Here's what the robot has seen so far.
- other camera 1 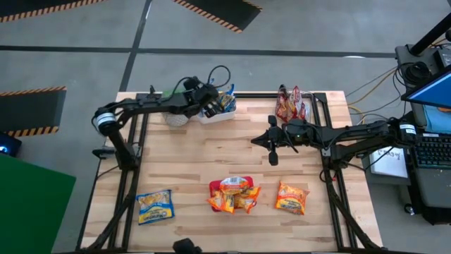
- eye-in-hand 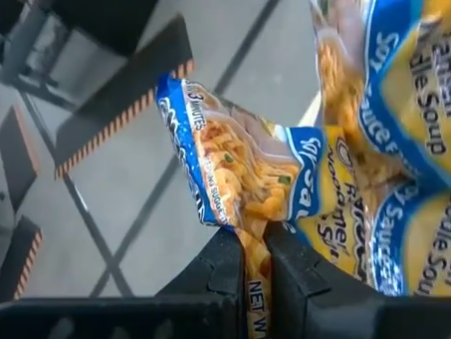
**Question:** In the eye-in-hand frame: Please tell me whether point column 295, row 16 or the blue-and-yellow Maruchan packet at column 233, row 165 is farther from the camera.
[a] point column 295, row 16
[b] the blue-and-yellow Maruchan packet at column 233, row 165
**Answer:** a

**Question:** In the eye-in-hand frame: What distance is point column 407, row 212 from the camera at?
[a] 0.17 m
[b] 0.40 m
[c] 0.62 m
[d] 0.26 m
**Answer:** a

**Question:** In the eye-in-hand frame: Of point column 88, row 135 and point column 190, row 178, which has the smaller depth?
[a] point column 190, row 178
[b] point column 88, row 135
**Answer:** a

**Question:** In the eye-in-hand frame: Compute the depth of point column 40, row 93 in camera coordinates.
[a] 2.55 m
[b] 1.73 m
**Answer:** a

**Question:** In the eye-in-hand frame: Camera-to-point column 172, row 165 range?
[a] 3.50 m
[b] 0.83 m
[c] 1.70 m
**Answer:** c

